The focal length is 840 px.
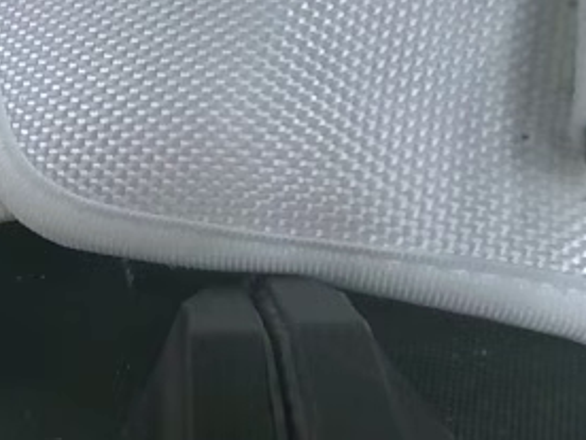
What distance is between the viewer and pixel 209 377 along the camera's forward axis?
0.066 metres

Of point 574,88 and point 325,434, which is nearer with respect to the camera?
point 325,434

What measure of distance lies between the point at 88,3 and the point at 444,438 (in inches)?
2.80

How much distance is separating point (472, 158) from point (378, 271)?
1.7cm

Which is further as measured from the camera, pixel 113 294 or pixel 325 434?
pixel 113 294

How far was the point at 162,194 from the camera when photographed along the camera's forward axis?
94 millimetres

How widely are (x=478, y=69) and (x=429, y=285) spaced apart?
27mm

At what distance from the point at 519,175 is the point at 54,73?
5.7cm

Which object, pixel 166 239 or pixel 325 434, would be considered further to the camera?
pixel 166 239

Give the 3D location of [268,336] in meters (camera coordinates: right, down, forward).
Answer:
(-0.002, 0.010, 0.072)

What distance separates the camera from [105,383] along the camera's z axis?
0.321 feet

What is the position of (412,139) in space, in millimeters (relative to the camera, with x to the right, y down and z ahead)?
(13, -9, 99)

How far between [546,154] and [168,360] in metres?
0.053

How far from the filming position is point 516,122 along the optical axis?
0.332 ft

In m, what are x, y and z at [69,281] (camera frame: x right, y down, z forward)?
(-0.029, 0.008, 0.106)

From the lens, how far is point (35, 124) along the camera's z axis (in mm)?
100

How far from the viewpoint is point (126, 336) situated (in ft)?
0.326

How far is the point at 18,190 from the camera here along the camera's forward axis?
0.326 feet

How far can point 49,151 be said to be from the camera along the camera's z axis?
0.097 metres

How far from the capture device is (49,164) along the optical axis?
0.097 meters

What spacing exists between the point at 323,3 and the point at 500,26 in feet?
0.069
